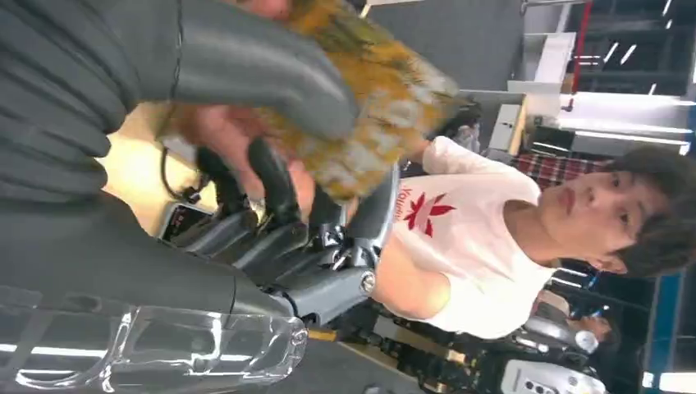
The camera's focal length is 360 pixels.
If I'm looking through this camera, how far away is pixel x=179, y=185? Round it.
Roughly 45 cm.
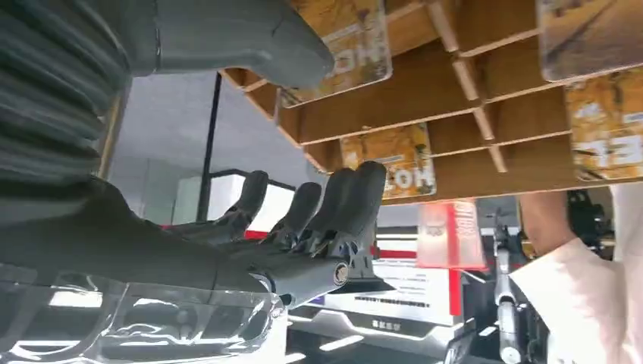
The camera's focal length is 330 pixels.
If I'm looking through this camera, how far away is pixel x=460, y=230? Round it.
Roughly 39 cm.
